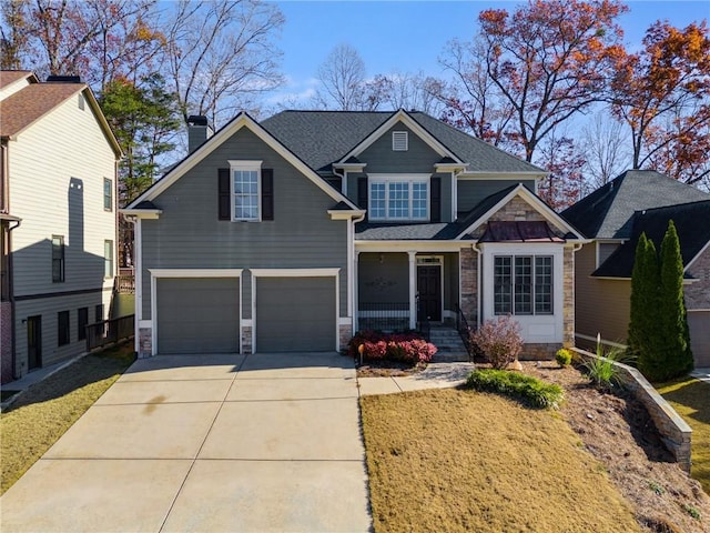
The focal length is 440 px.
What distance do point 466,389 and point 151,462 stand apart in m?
6.44

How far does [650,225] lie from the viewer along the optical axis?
16391 millimetres

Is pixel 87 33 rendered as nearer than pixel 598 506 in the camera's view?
No

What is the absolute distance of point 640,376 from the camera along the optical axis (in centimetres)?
1077

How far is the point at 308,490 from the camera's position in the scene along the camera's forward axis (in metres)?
6.23

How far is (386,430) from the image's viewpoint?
780cm

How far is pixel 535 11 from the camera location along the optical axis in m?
26.4

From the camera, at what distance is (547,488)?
6.39m

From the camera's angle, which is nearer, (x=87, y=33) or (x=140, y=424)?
(x=140, y=424)

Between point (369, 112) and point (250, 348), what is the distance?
11.5 meters

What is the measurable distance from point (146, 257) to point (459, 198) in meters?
10.9

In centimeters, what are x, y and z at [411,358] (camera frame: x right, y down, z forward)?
(150, 245, 1173)

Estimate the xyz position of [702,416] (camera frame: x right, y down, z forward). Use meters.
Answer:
(8.55, 3.70, 10.76)

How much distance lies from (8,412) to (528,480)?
10.4 metres

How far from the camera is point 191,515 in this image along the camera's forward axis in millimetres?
5707

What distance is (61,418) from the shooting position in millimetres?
8648

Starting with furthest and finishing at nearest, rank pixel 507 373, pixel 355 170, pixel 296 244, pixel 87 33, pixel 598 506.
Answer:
pixel 87 33
pixel 355 170
pixel 296 244
pixel 507 373
pixel 598 506

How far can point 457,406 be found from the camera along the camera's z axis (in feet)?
28.8

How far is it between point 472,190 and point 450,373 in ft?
26.0

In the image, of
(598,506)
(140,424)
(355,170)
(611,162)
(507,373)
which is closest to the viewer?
(598,506)

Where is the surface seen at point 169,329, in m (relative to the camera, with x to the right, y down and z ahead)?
(-5.35, 1.80, 12.60)

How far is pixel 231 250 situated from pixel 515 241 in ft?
27.3

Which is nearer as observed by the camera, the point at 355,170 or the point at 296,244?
the point at 296,244
